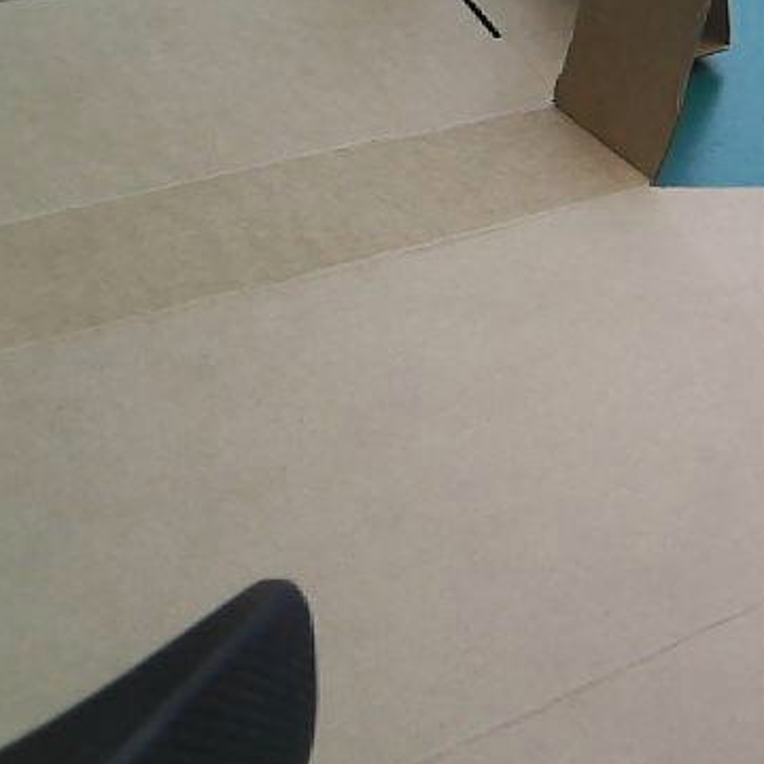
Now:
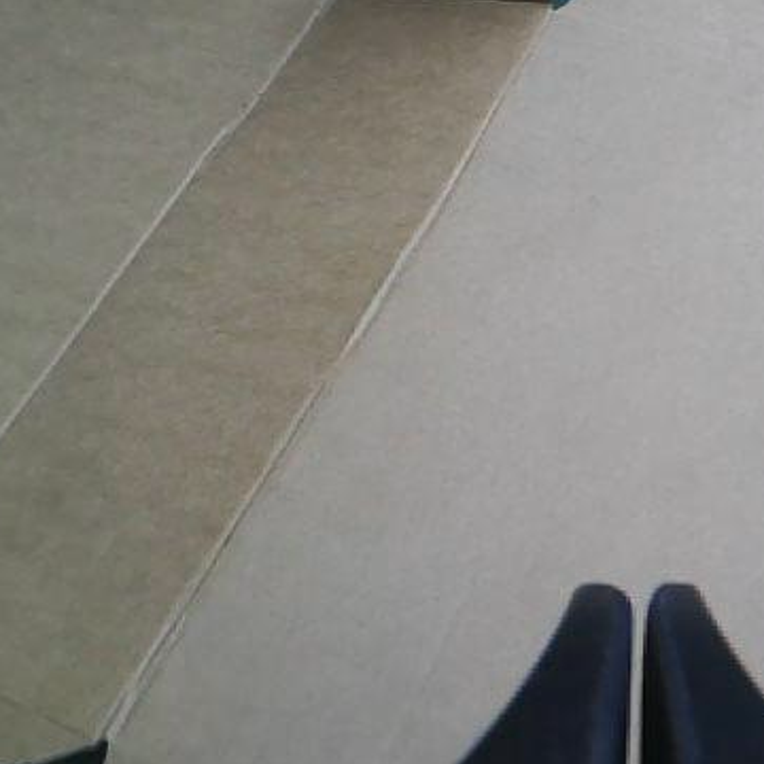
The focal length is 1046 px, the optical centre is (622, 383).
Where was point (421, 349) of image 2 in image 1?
[126, 340]
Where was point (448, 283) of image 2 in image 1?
[151, 290]
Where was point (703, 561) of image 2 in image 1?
[393, 467]
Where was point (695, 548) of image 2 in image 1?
[385, 459]
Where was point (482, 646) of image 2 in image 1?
[198, 551]
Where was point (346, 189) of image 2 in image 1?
[48, 229]
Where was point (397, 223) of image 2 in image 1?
[99, 251]
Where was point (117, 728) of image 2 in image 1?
out of view
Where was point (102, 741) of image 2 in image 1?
out of view
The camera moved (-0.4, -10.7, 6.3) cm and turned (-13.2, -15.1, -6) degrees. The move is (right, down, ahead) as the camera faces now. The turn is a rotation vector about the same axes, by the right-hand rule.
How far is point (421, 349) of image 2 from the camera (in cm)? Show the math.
Match in image 1: (126, 340)
Lens distortion: small
Without the rotation = (126, 340) rotated by (13.2, 15.1, 6) degrees = (439, 69)
Disparity in y = 69 - 349 = -280 px
Pixels from centre = 69 - 383 = -314 px
Depth = (focal length × move down - pixels from centre × move ahead) / disparity = (1046 × (-10.7) - (-314) × 6.3) / (-280) = (-11192.2 - (-1978.2)) / (-280) = -9214 / (-280) = 32.9 cm
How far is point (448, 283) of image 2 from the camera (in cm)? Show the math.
Match in image 1: (151, 290)
Lens distortion: small
Without the rotation = (151, 290) rotated by (13.2, 15.1, 6) degrees = (463, 20)
Disparity in y = 20 - 283 = -263 px
Pixels from centre = 20 - 383 = -363 px
Depth = (focal length × move down - pixels from centre × move ahead) / disparity = (1046 × (-10.7) - (-363) × 6.3) / (-263) = (-11192.2 - (-2286.9)) / (-263) = -8905.3 / (-263) = 33.9 cm
